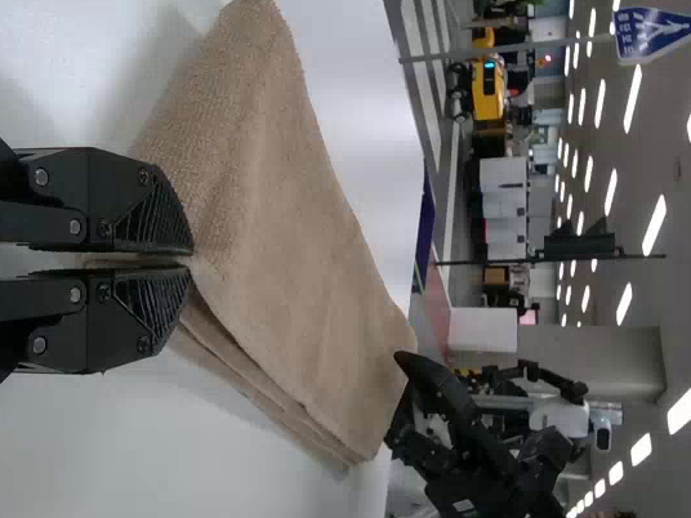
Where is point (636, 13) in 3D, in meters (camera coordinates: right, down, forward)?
(1.775, -1.501, 3.000)

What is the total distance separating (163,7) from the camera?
0.841 ft

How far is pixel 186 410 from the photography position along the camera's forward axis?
0.873ft

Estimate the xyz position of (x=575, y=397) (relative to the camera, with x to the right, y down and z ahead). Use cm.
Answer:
(134.5, 81.1, 289.9)

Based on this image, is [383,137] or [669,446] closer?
[383,137]

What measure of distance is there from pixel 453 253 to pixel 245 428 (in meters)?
7.199

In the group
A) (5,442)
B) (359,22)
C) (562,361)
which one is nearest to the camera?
(5,442)

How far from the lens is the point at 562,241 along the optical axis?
527.5 centimetres

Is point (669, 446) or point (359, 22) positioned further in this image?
point (669, 446)

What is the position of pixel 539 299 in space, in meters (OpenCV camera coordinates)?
(3.532, 0.740, 9.080)

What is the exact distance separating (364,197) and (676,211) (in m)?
6.045

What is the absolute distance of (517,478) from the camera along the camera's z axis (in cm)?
46.8

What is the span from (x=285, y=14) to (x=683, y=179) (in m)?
6.054

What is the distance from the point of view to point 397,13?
416.4 centimetres

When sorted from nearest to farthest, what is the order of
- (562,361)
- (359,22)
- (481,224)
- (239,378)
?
1. (239,378)
2. (359,22)
3. (562,361)
4. (481,224)

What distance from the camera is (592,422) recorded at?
284.2cm

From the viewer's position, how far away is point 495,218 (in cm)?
886.6

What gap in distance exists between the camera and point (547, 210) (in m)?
8.980

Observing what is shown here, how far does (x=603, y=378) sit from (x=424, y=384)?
6.435 metres

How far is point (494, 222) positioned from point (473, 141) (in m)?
1.487

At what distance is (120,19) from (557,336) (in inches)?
280.22

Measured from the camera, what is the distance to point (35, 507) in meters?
0.183

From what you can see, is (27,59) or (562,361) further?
(562,361)
